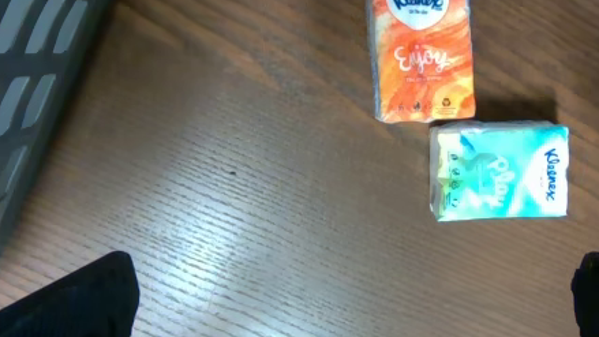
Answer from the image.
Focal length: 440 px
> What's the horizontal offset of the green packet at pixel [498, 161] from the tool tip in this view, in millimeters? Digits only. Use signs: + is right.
79
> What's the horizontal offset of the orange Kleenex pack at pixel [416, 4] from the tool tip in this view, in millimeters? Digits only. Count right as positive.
34
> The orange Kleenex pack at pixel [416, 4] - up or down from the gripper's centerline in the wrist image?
up
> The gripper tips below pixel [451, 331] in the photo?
no
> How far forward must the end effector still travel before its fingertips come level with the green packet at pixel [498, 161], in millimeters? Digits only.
133
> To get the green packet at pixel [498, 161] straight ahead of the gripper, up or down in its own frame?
down
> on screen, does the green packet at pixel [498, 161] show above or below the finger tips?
above
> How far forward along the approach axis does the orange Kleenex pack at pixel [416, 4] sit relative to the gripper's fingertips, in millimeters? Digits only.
162
